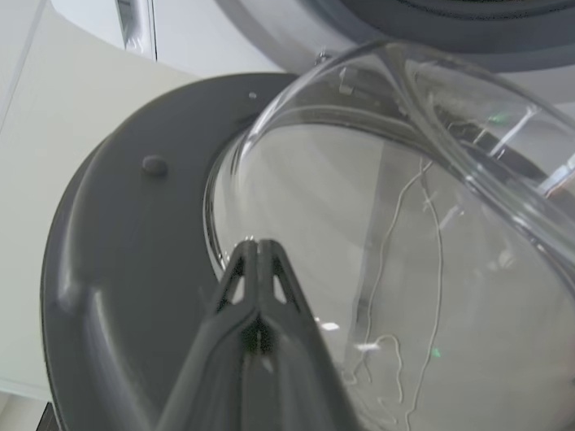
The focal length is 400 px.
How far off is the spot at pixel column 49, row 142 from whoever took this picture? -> roughly 86.4 cm
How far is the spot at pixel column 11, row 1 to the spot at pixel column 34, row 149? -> roughly 35.6 cm
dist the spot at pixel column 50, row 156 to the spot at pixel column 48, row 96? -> roughly 14.0 cm
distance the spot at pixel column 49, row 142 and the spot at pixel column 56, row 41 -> roughly 23.8 cm
